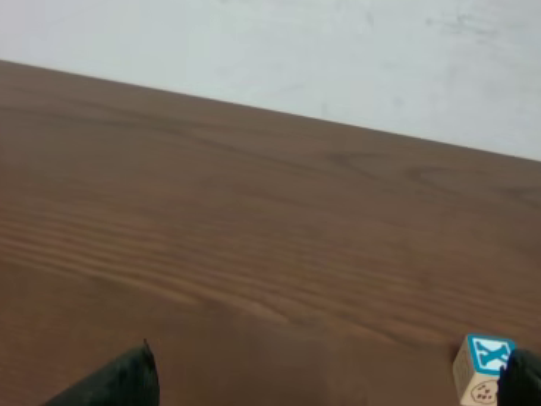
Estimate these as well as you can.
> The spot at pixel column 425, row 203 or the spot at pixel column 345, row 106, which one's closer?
the spot at pixel column 425, row 203
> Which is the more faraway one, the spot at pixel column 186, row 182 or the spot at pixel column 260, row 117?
the spot at pixel column 260, row 117
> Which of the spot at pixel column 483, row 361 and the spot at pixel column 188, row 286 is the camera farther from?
the spot at pixel column 188, row 286
